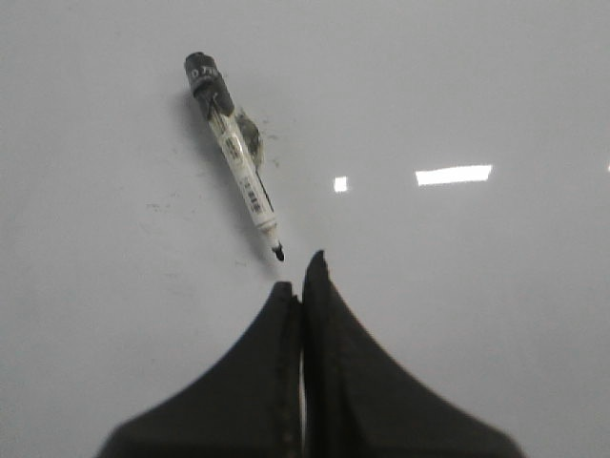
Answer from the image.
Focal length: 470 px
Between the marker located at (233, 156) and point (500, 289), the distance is 19.8 cm.
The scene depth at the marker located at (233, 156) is 29.0 cm.
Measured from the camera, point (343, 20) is 31.7 cm away.
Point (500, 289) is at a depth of 31.6 cm.
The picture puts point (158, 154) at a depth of 31.5 cm.
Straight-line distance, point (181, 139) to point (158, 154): 1.8 cm.
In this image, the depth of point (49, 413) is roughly 31.3 cm.
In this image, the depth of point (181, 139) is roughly 31.5 cm.
